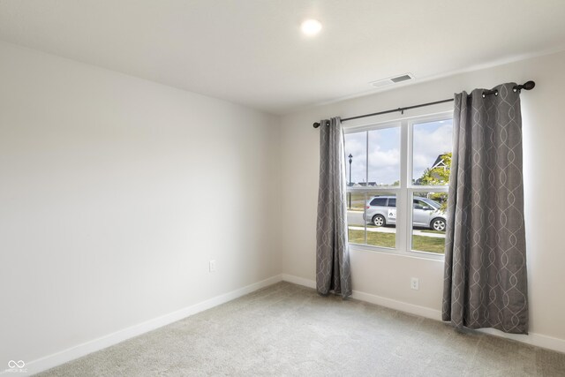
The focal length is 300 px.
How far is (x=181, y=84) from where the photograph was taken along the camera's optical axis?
294cm

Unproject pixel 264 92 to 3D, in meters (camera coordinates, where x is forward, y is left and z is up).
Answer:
(3.21, 0.19, 1.03)

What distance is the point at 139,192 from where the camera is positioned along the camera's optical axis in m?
2.76

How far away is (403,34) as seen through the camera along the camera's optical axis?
2033 mm

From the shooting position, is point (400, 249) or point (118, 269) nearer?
point (118, 269)

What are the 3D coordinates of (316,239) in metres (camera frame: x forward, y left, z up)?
(3.74, -0.43, -0.64)

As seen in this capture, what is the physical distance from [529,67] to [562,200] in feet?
3.57

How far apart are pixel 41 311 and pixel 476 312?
3.45 metres

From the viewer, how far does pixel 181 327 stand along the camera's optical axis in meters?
2.84

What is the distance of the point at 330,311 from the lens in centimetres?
317

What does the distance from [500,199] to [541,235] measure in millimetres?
402

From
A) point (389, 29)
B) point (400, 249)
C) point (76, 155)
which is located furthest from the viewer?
point (400, 249)

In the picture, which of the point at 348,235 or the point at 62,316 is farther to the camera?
the point at 348,235

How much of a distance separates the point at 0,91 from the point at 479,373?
152 inches

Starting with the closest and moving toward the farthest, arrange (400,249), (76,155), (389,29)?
(389,29), (76,155), (400,249)

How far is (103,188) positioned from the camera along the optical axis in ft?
8.30

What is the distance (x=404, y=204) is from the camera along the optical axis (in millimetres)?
3176

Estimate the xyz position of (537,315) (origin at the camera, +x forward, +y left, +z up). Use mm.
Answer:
(2408, -2051, -1024)

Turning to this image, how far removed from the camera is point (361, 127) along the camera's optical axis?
11.4 feet

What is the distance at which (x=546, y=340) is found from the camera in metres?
2.37

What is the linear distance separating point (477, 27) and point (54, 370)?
12.4 feet

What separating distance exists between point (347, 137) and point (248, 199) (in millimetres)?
1451

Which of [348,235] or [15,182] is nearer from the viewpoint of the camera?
[15,182]
